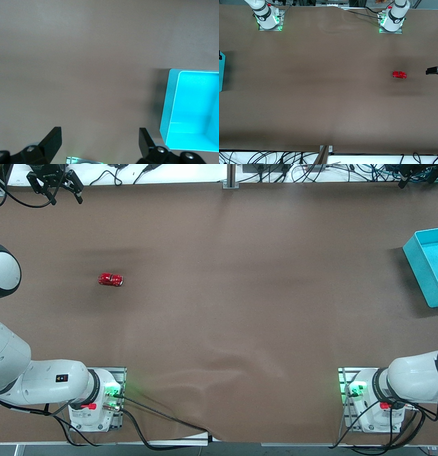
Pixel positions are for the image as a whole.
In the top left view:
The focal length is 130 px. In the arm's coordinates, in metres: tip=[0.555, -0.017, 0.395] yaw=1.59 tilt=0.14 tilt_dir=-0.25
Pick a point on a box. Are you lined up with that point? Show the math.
Box: pixel (171, 112)
Spot straight below the gripper: (110, 73)
Error right in the image: about 0.227 m
Error up in the image: about -0.133 m
Image right, in the arm's axes = (cos(yaw), sin(yaw)) = (cos(1.59), sin(1.59)) = (-0.019, 1.000)
Image up, in the arm's axes = (-sin(yaw), cos(yaw)) = (-1.000, -0.019)
Move = error right * image right + error up * image up = 0.227 * (-0.019, 1.000) + (-0.133) * (-1.000, -0.019) = (0.129, 0.230) m
Target = tip + move = (0.555, -0.017) + (0.129, 0.230) = (0.684, 0.213) m
Length of the move = sqrt(0.129^2 + 0.230^2) = 0.264 m
Lined up (within 0.02 m)? 0.264 >= 0.02, so no
